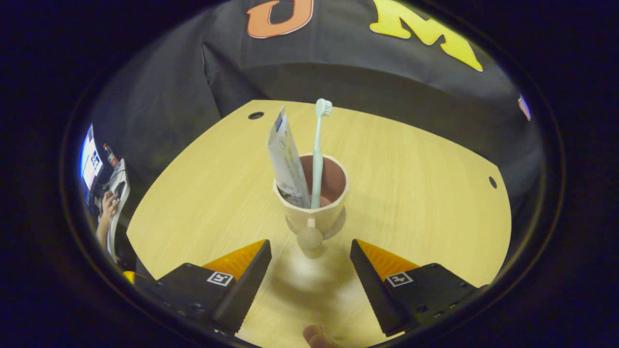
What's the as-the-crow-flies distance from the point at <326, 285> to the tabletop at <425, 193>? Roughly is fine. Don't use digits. Two hundred sixty-eight millimetres
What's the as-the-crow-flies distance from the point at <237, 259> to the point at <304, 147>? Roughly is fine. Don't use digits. Three hundred three millimetres
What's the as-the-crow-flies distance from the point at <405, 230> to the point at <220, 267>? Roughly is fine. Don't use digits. Two hundred sixty millimetres
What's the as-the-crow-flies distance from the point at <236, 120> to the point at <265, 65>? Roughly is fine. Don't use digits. Two hundred fifty millimetres
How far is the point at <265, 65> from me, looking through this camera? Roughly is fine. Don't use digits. Three hundred fifty-eight millimetres
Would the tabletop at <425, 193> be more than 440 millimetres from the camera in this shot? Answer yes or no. No
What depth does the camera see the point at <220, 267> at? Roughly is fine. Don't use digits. Seventy-nine millimetres
